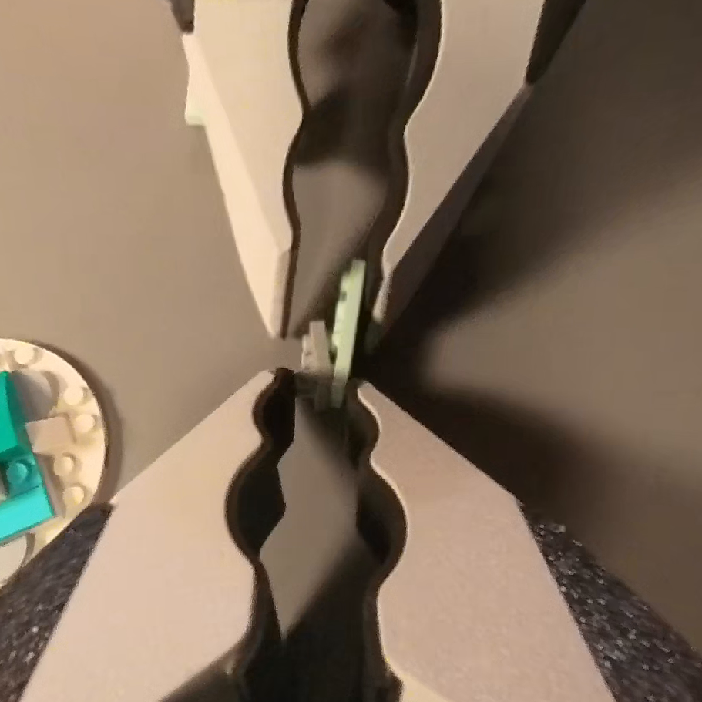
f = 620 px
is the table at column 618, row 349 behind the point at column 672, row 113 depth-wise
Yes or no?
no
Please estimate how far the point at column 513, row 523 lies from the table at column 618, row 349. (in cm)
I get 8.8 cm.
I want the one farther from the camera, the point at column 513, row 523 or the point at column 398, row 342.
My answer is the point at column 398, row 342.
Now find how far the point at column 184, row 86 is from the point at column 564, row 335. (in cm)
About 13.3 cm apart.
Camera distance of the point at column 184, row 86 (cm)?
I'd estimate 19.9 cm.
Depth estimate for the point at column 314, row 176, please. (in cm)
It's roughly 18.5 cm from the lens.
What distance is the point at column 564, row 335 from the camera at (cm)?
I'd say 16.4 cm.
